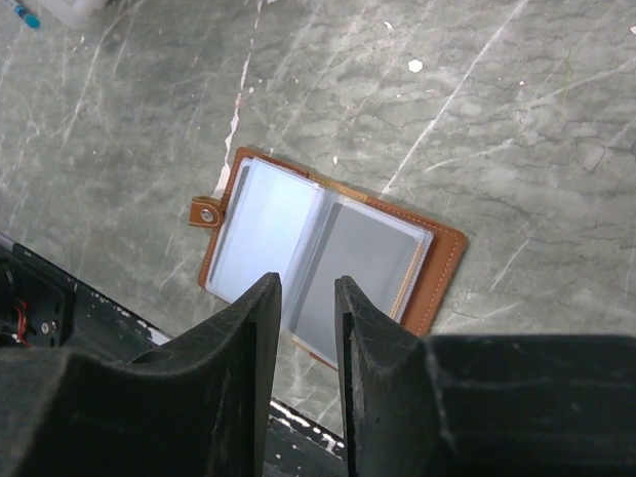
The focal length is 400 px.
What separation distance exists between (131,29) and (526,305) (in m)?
0.35

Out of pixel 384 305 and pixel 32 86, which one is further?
pixel 32 86

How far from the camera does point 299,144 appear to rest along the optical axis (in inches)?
10.05

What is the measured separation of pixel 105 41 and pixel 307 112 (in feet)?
0.71

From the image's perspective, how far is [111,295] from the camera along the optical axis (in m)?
0.35

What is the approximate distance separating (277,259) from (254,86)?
117mm

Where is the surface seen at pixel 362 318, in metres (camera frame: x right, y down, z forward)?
(0.011, 0.019, 0.098)

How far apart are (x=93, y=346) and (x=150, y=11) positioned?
0.29 meters

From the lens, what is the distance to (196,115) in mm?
296

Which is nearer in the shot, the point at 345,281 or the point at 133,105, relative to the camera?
the point at 345,281

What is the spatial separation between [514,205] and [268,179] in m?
0.14

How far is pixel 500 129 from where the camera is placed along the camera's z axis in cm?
20.0

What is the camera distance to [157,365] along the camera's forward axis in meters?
0.07

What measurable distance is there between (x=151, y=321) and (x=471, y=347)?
33.4 cm

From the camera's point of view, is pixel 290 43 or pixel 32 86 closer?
pixel 290 43

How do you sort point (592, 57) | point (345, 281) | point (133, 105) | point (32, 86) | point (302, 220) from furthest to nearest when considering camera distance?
point (32, 86) → point (133, 105) → point (302, 220) → point (592, 57) → point (345, 281)

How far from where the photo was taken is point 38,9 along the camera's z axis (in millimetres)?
387

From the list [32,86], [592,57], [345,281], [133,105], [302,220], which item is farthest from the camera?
[32,86]

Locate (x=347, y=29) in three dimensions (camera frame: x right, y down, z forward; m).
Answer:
(0.017, -0.124, 0.236)

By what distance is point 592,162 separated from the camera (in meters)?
0.18

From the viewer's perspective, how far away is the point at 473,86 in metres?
0.20

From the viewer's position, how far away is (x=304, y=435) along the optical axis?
0.26 meters

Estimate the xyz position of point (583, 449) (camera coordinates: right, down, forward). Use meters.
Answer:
(0.019, 0.015, 0.029)
